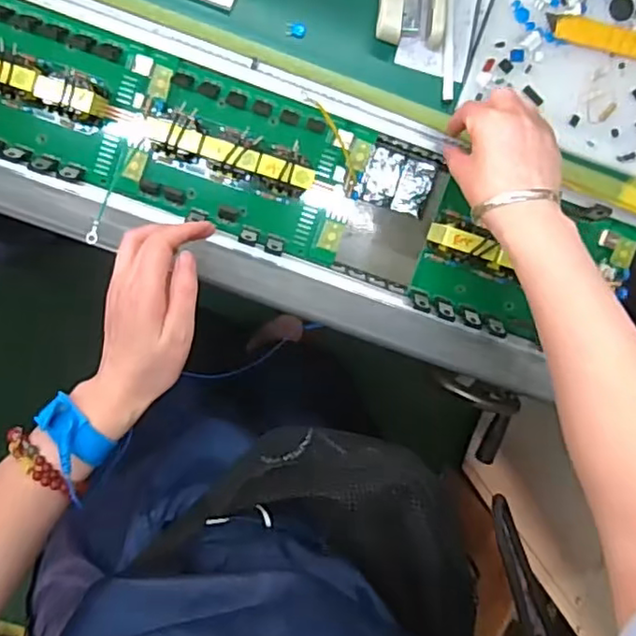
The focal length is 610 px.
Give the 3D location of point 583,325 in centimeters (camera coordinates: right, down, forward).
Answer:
(15.5, 0.1, 37.7)

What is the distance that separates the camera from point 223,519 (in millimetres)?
465

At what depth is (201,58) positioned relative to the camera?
1.573 feet

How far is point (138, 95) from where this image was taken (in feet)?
1.592

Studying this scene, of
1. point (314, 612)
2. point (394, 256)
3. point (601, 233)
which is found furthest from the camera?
point (394, 256)

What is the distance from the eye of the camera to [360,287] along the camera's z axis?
21.28 inches

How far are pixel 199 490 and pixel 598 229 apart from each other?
1.323ft

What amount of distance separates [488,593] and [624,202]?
85.1 centimetres

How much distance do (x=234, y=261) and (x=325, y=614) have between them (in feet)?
0.927

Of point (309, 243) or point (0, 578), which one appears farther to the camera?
point (309, 243)

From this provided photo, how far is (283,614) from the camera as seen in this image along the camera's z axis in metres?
0.302

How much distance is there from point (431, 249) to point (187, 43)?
271 millimetres

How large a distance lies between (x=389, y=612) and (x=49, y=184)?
1.356ft

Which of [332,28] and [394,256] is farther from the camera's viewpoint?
[394,256]

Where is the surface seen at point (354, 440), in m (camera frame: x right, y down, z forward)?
(0.030, 0.102, 0.546)

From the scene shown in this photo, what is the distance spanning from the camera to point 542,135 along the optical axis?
1.393 ft

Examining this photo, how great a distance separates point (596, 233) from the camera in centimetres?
55.1

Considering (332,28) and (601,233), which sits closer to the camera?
(332,28)

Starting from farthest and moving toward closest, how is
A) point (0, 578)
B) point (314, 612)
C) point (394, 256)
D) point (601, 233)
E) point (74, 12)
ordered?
point (394, 256), point (601, 233), point (74, 12), point (0, 578), point (314, 612)

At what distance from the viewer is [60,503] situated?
378 mm

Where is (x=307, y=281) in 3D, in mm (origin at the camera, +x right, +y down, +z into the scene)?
(-11, -34, 529)

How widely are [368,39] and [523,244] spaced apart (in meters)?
0.220

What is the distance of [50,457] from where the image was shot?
0.376m
